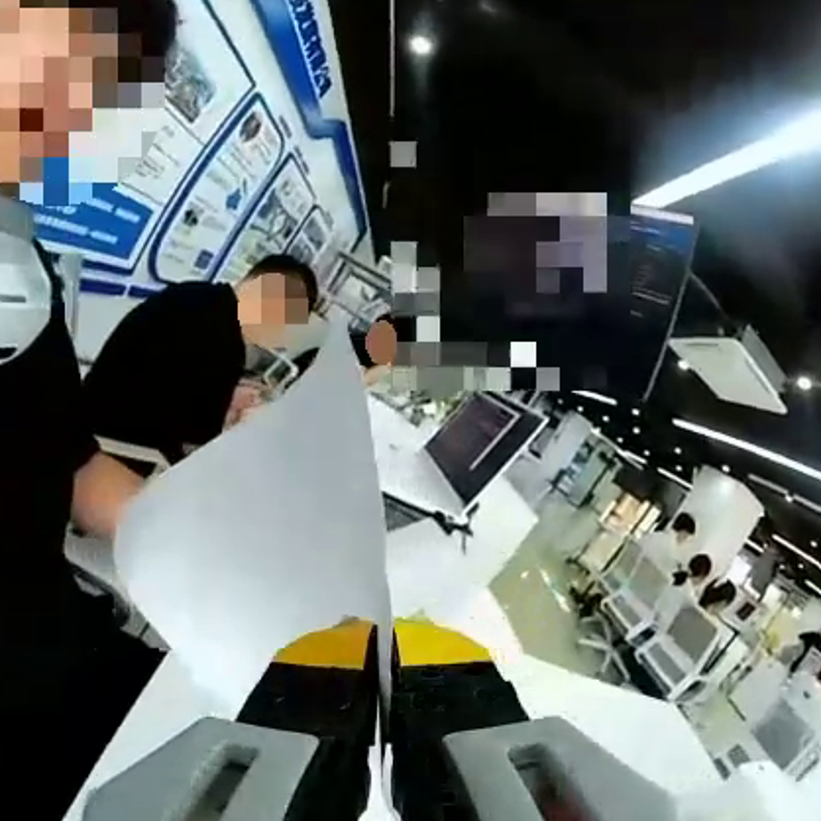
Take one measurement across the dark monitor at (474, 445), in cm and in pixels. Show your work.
Physical span ≈ 21.4 cm
Edges: (444, 476), (516, 403)
Span in the image = √((516 - 444)² + (476 - 403)²) = 103 px
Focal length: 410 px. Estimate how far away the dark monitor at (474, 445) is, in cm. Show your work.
Distance = focal length · physical span / span in the image = 410 · 21.4 / 103 = 85.2 cm
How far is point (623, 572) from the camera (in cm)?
275.8
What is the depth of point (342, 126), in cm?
250.5
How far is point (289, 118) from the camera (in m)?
1.844
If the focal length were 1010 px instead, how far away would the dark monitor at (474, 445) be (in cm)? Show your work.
Distance = focal length · physical span / span in the image = 1010 · 21.4 / 103 = 209.8 cm
